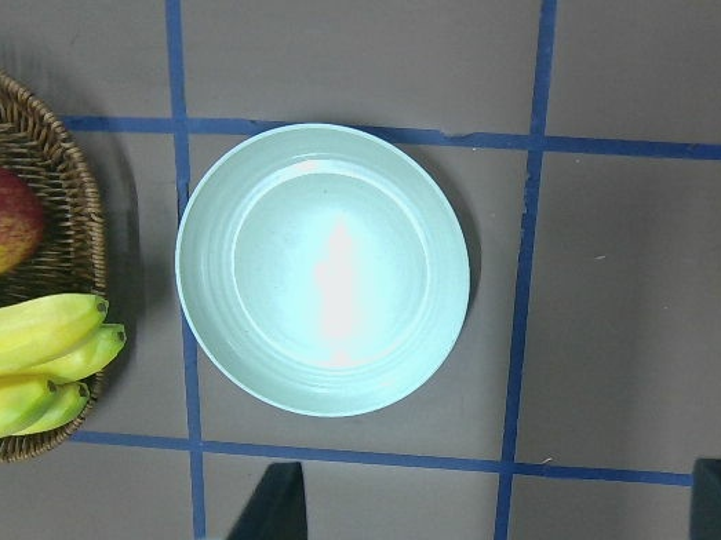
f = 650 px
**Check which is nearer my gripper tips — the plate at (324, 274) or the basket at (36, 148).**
The plate

